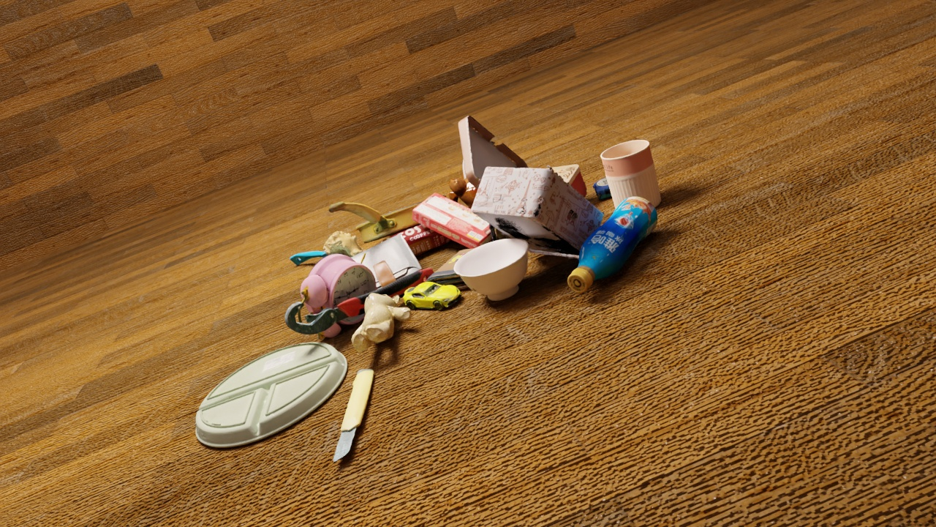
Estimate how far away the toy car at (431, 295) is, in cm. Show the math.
Edges: (403, 294), (461, 295)
Actual span across the line of sight ≈ 9.3 cm
Span in pixels = √((461 - 403)² + (295 - 294)²) = 58 px
Focal length ≈ 670 px
Depth = focal length · actual span / span in pixels = 670 · 9.3 / 58 = 107.4 cm
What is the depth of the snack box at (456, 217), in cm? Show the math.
Edges: (418, 204), (490, 240)
Actual span across the line of sight ≈ 15.1 cm
Span in pixels = √((490 - 418)² + (240 - 204)²) = 80 px
Depth = focal length · actual span / span in pixels = 670 · 15.1 / 80 = 126.5 cm
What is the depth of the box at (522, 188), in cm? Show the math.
Edges: (458, 129), (602, 219)
Actual span across the line of sight ≈ 26.7 cm
Span in pixels = √((602 - 458)² + (219 - 129)²) = 170 px
Depth = focal length · actual span / span in pixels = 670 · 26.7 / 170 = 105.2 cm
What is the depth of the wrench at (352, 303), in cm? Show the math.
Edges: (286, 313), (432, 273)
Actual span across the line of sight ≈ 24.3 cm
Span in pixels = √((432 - 286)² + (313 - 273)²) = 151 px
Depth = focal length · actual span / span in pixels = 670 · 24.3 / 151 = 107.8 cm
